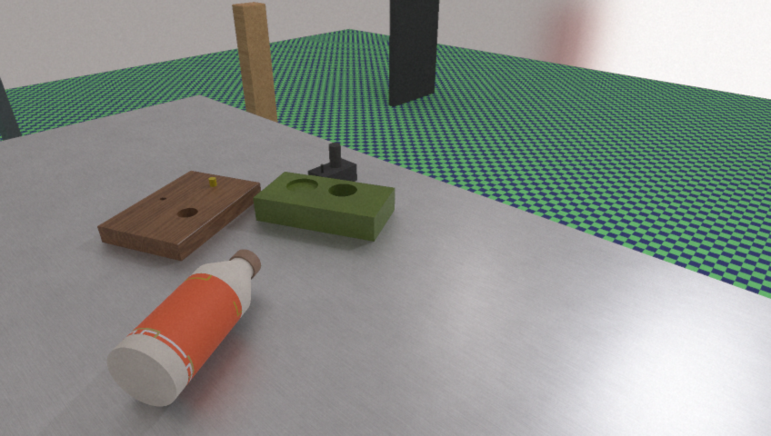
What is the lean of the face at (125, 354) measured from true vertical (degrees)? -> 0°.
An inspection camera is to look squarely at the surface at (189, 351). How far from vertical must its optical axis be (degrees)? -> 68°.
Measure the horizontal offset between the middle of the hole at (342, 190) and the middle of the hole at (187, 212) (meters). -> 0.19 m.
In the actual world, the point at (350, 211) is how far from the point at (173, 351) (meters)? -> 0.28 m.
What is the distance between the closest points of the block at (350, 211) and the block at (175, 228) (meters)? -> 0.03 m.
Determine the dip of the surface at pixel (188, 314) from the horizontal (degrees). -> 28°.
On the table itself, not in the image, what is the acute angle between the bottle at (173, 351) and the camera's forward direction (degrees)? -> 16°.
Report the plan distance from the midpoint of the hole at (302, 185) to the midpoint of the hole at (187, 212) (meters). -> 0.15 m.
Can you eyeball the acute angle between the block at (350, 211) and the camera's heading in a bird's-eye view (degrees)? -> 72°.
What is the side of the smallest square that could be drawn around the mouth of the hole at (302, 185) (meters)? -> 0.04 m.
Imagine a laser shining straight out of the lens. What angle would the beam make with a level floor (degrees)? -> 30°.
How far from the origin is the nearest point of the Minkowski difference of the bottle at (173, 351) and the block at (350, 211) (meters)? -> 0.12 m.
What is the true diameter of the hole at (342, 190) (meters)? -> 0.04 m.
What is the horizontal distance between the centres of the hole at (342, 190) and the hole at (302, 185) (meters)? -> 0.06 m.
